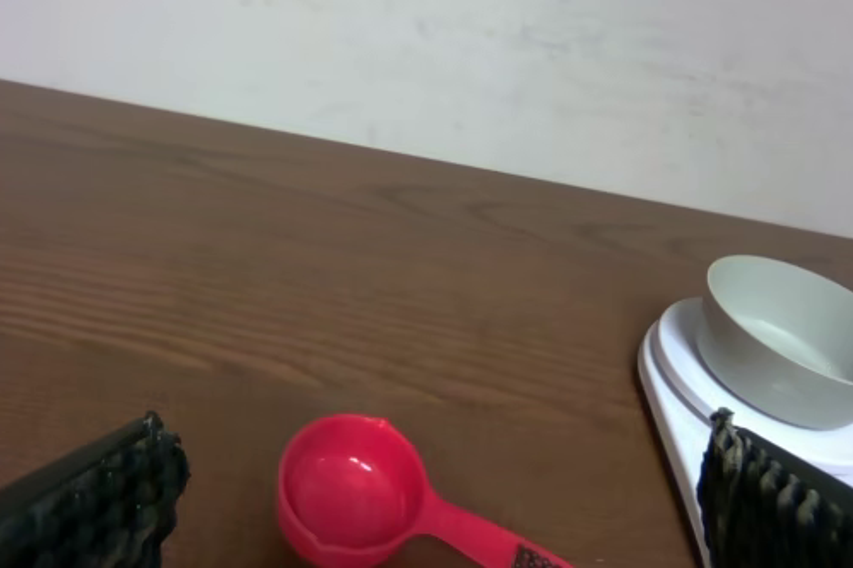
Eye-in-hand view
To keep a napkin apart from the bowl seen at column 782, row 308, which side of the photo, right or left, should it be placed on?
left
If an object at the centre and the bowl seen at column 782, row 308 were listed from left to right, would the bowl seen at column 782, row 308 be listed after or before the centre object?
after
